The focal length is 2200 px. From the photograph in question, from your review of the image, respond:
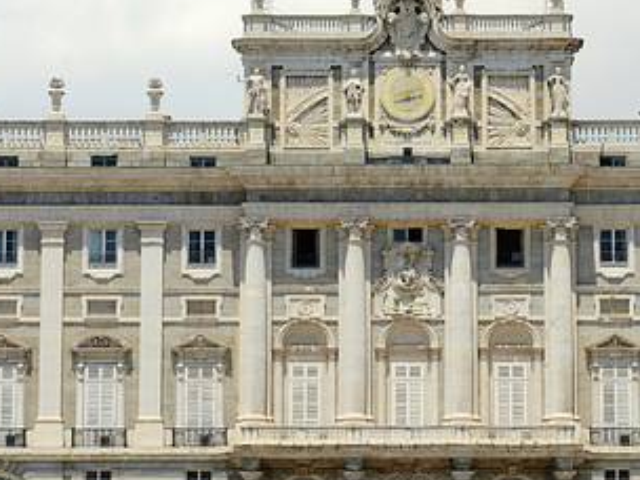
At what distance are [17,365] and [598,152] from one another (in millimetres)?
18904

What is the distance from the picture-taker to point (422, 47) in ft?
221

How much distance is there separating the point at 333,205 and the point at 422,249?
3.01 metres

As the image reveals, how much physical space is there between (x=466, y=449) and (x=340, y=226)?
786cm

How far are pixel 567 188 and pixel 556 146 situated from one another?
4.92ft

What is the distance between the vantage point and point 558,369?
215 feet

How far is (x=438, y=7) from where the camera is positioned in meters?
67.4

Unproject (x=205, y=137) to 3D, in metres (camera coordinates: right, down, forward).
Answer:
(-3.53, -3.15, 68.03)

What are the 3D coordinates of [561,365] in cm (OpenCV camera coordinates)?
(723, 376, 6568)

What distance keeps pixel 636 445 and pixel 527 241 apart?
7016mm

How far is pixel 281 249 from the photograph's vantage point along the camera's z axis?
67095 millimetres

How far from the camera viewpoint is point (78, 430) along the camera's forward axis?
66650 millimetres

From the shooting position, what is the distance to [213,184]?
67130mm

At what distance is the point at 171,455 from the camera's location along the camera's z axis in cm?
6603

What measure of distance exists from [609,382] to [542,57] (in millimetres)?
10150

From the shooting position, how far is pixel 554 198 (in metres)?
66.4

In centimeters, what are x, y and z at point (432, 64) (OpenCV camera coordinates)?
(346, -540, 6747)

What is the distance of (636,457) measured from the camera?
65562 millimetres
